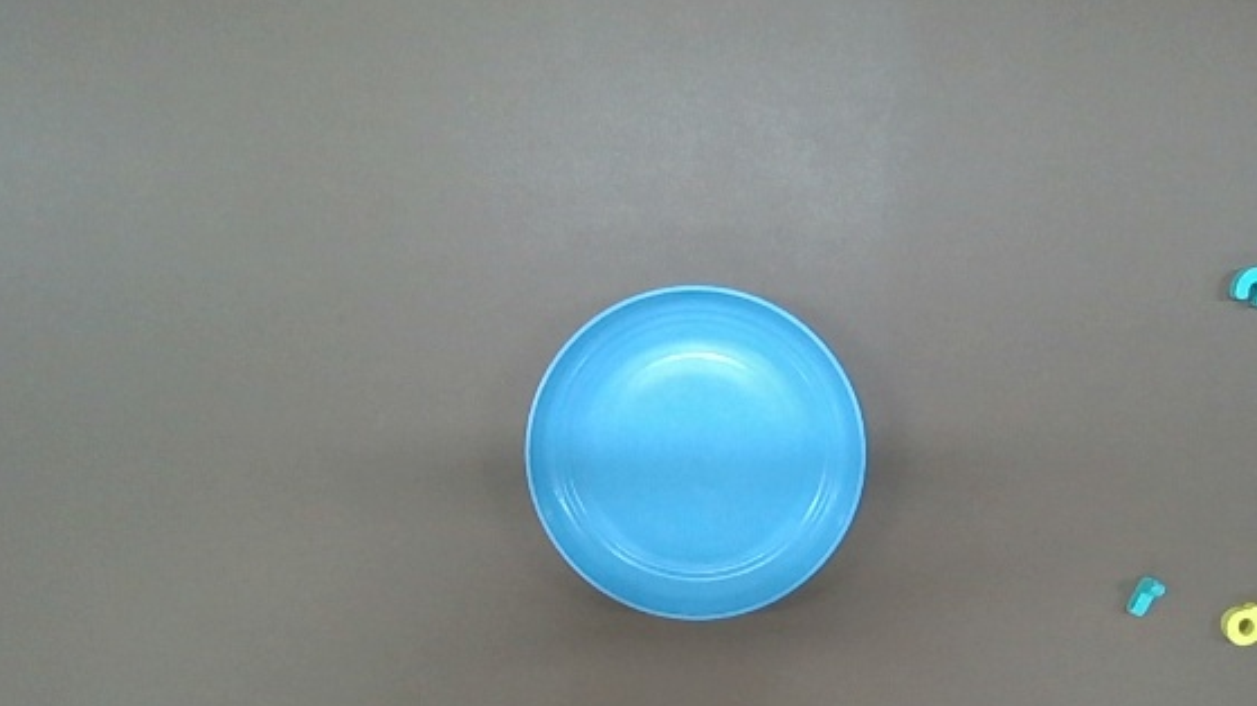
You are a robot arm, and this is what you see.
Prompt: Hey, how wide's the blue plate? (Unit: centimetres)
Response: It measures about 20.0 centimeters.

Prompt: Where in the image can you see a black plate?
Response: I don't see any black plate in this image.

